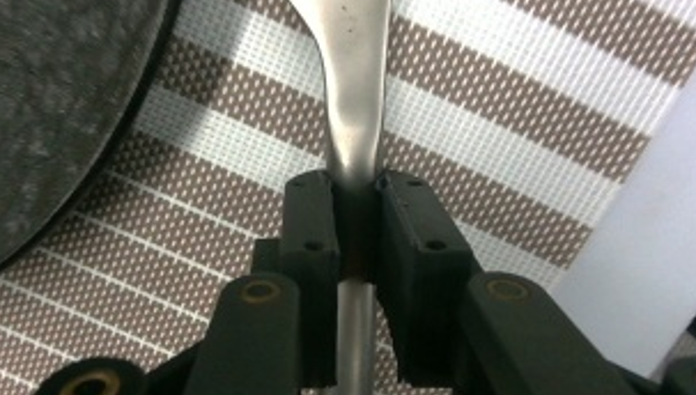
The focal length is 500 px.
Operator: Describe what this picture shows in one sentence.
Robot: A black two-fingered gripper holds a silver metal utensil above a brown-and-white striped woven surface, with a dark rounded object on the left and a plain pale object on the right.
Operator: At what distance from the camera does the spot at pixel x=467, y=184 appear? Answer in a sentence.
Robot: Measured from the camera, the spot at pixel x=467, y=184 is 122 millimetres away.
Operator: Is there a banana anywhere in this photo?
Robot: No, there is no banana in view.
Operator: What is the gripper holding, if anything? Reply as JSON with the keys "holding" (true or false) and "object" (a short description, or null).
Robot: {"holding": true, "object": "silver metal utensil"}
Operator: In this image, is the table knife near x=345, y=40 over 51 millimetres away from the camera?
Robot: yep
